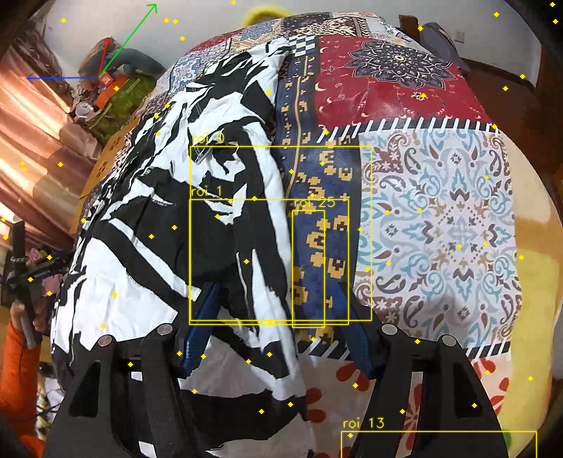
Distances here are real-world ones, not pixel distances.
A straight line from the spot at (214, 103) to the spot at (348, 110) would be 6 inches long.
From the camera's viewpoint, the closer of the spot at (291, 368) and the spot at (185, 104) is the spot at (291, 368).
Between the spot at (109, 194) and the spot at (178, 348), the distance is 13 inches.
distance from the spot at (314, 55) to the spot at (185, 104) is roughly 7 inches
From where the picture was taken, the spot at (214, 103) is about 8 inches away.
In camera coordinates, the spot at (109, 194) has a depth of 11 inches.
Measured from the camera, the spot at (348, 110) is 6 inches away.
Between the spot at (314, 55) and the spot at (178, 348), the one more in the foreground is the spot at (178, 348).
